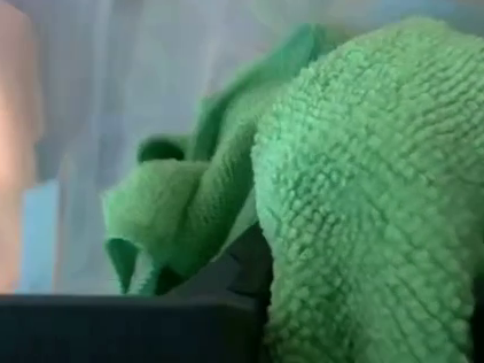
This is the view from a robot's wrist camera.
### In the image, which vertical direction moves the gripper away from the lime green towel located at x=383, y=179?
Down

### In comparison with the cloth itself located at x=302, y=293, is the lime green towel located at x=383, y=179 positioned left or right in the photo?
Right

### Regarding the picture, is the cloth itself located at x=302, y=293 down or up from the lime green towel located at x=383, y=179?
Down

